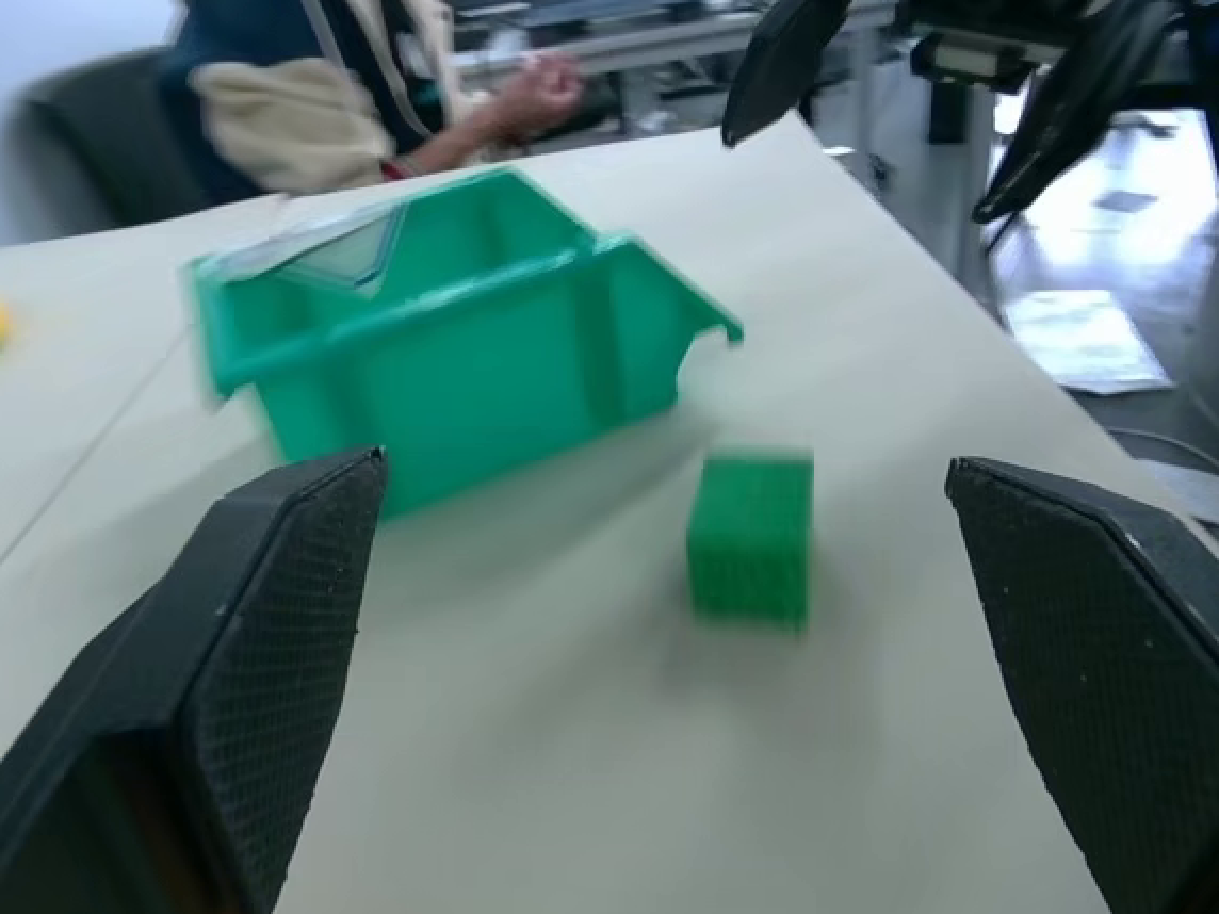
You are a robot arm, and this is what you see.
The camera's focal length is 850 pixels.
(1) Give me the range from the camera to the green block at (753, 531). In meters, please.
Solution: 0.223 meters
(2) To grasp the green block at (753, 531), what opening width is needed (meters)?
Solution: 0.032 meters
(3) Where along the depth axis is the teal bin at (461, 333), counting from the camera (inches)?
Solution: 10.5 inches
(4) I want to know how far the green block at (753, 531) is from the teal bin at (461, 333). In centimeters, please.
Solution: 11.2 centimeters
